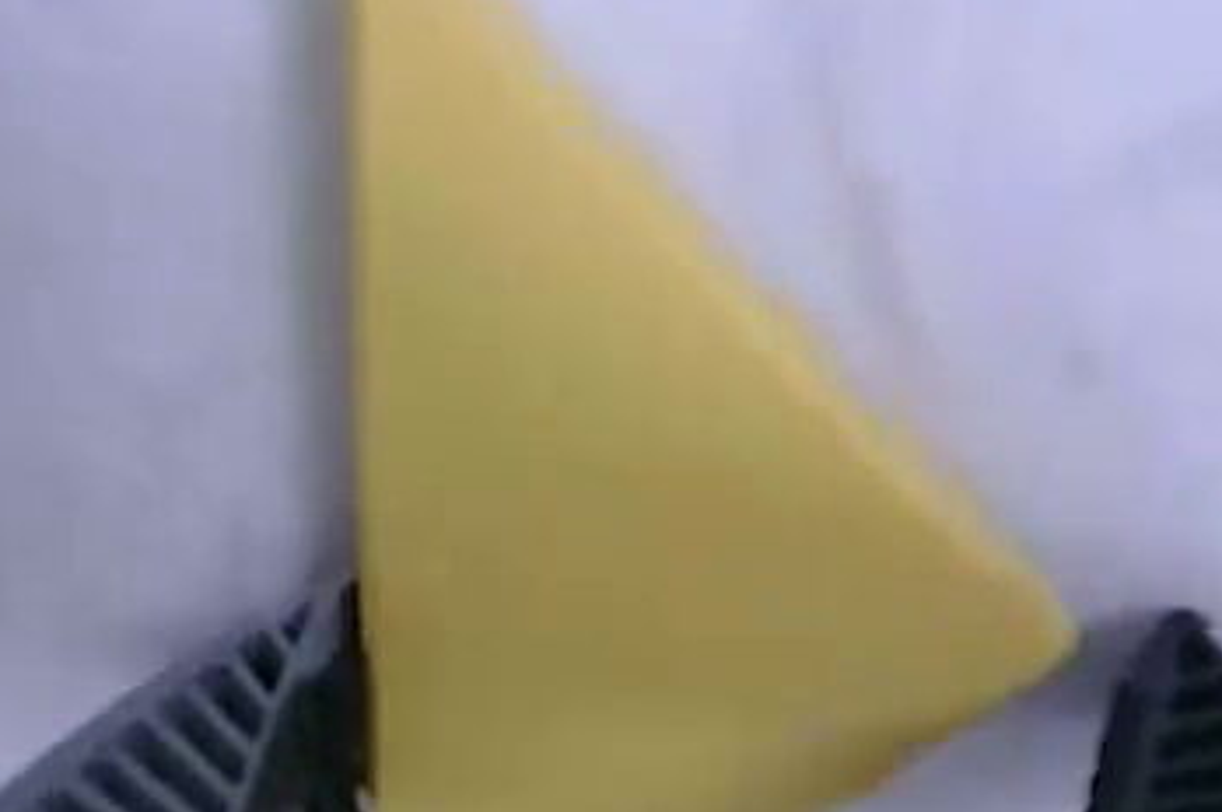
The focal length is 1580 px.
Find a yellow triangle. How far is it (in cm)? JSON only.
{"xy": [674, 596], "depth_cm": 11.3}
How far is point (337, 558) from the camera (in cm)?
11.9
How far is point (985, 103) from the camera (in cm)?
10.1
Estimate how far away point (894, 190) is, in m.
0.105
